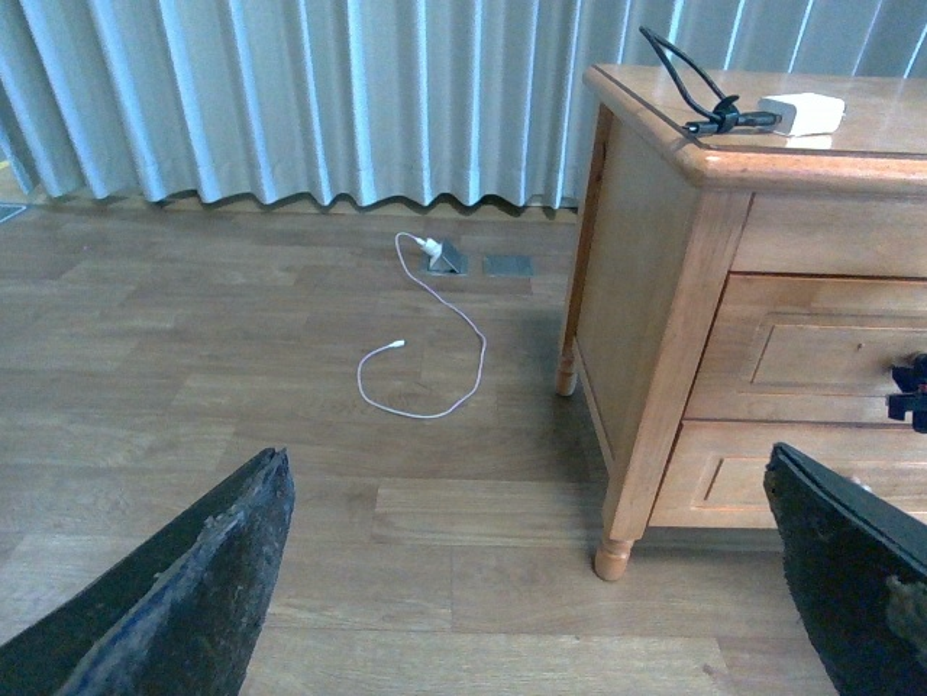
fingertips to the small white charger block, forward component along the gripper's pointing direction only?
about 36.3 centimetres
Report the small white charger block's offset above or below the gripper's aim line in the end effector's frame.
up 1.4 centimetres
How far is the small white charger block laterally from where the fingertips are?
right 23.9 centimetres
